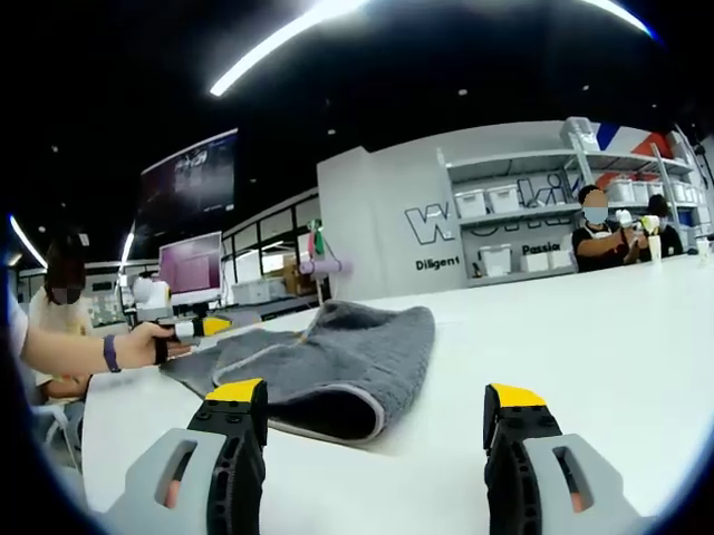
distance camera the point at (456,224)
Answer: 198 centimetres.
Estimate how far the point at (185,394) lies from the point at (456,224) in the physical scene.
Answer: 213 centimetres.
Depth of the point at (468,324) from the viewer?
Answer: 41 centimetres.
